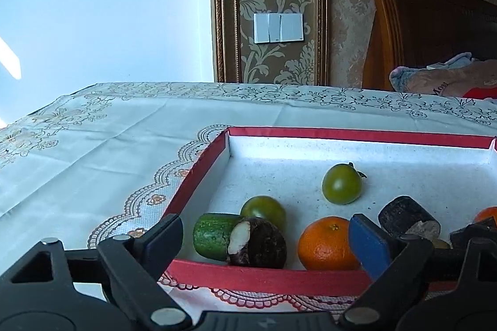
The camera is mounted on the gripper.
### Can you tell how far the green tomato @ [341, 186] is from the camera in meters? No need to be exact.
0.27 meters

### How wide does the green tomato @ [341, 186] measure in meters? No need to be exact.
0.03 meters

### depth of the patterned white cloth @ [92, 167]
Use meters. No need to be exact.
0.34 meters

